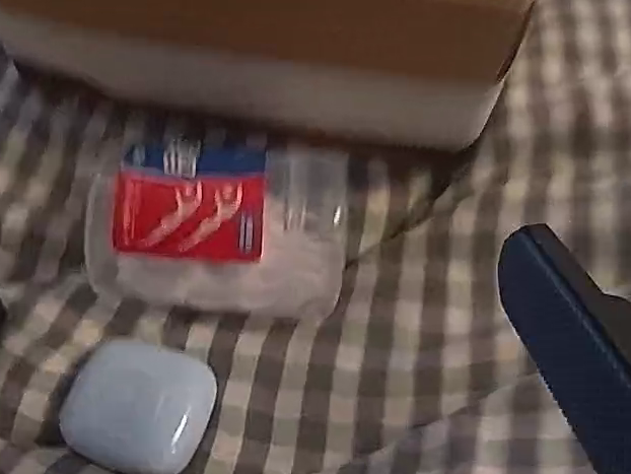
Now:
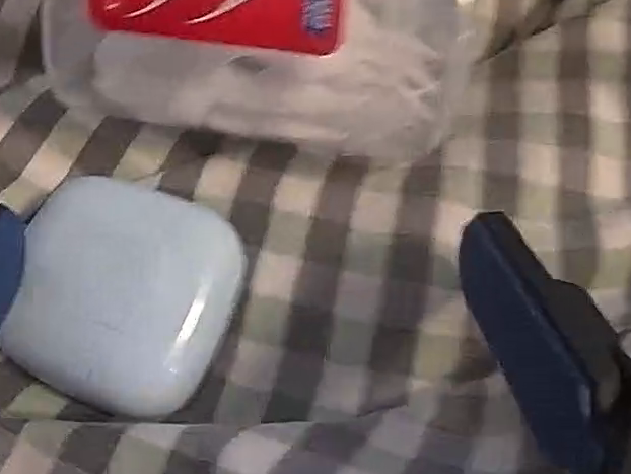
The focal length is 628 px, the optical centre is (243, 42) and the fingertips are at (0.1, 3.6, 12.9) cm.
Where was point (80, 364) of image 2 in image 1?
[118, 450]
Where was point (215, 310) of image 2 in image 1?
[199, 414]
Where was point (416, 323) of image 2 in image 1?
[326, 419]
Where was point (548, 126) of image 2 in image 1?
[417, 289]
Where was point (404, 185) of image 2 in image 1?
[317, 334]
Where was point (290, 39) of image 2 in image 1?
[233, 254]
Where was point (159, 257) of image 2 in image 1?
[163, 385]
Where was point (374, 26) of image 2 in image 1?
[283, 243]
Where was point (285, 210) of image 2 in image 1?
[242, 354]
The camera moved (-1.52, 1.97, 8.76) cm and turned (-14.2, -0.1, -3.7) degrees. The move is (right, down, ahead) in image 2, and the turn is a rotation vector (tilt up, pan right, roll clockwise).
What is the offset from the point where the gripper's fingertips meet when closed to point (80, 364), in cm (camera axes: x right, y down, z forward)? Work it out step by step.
Match in image 1: (118, 450)
Lens distortion: too large to triangulate
Estimated depth ≈ 11.0 cm
Right of the camera ≈ -3.2 cm
Down from the camera ≈ 6.4 cm
From the fingertips = (right, down, depth) − fingertips = (-3.2, 6.4, 11.0) − (0.1, 3.6, 12.9) = (-3.3, 2.8, -1.9) cm
Between the fingers? no
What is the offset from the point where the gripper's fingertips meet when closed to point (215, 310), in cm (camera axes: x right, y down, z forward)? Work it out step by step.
Match in image 1: (199, 414)
Lens distortion: too large to triangulate
Estimated depth ≈ 11.7 cm
Right of the camera ≈ -0.6 cm
Down from the camera ≈ 5.3 cm
From the fingertips = (right, down, depth) − fingertips = (-0.6, 5.3, 11.7) − (0.1, 3.6, 12.9) = (-0.7, 1.7, -1.2) cm
Between the fingers? maybe
